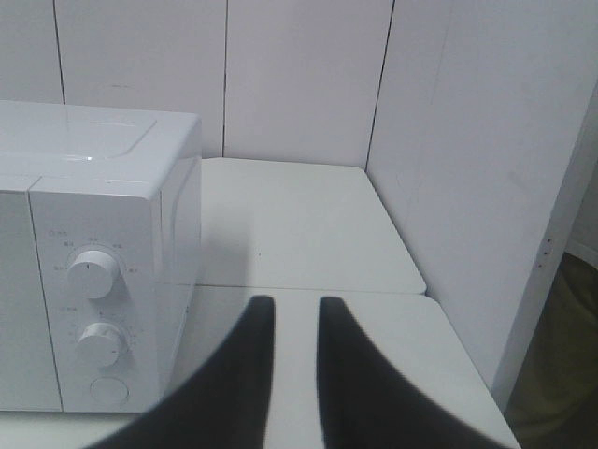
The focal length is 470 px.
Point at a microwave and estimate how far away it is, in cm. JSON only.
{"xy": [94, 282], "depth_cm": 38.0}
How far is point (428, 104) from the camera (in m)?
0.79
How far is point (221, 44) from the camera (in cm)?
100.4
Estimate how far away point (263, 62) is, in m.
1.03
